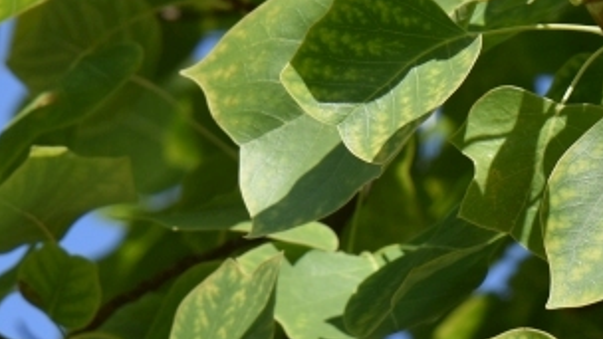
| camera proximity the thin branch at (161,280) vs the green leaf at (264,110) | the green leaf |
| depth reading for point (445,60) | 0.567 m |
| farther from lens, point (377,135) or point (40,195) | point (40,195) |
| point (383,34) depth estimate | 0.567 m |
